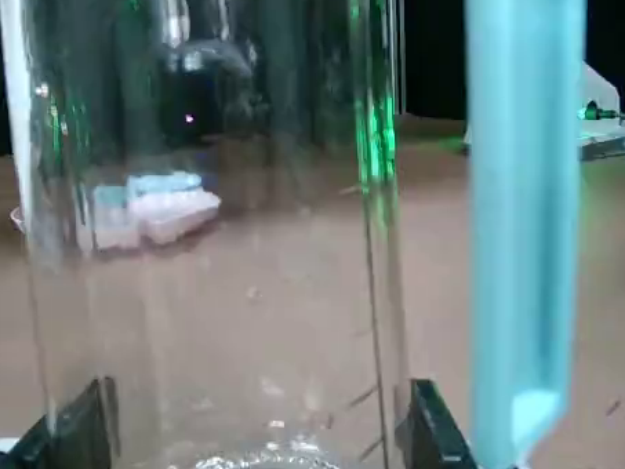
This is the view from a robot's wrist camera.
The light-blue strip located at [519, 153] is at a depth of 0.091 metres.
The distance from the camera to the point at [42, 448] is 0.107 metres.
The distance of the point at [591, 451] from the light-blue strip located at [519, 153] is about 0.128 metres.
